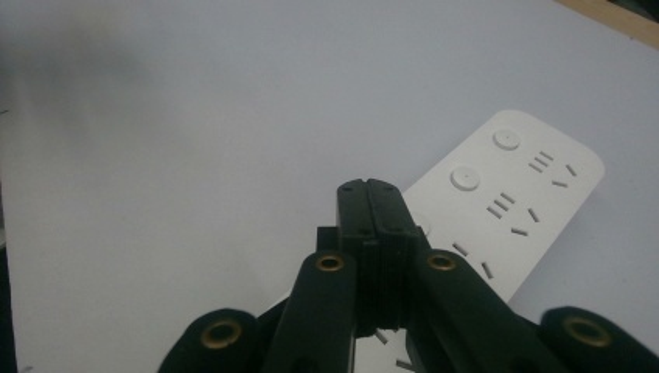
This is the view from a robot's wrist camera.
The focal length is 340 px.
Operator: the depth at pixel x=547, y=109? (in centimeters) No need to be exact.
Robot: Maybe 26 cm.
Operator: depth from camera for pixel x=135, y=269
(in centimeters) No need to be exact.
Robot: Pixel x=135, y=269 sits about 18 cm away.
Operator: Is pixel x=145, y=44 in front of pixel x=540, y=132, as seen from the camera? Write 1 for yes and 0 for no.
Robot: 0
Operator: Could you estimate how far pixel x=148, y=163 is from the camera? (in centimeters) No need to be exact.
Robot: Estimated at 22 cm.
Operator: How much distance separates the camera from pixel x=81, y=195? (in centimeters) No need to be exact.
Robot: Its depth is about 21 cm.
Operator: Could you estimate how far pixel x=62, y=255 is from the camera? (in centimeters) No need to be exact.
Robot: It's about 18 cm away.
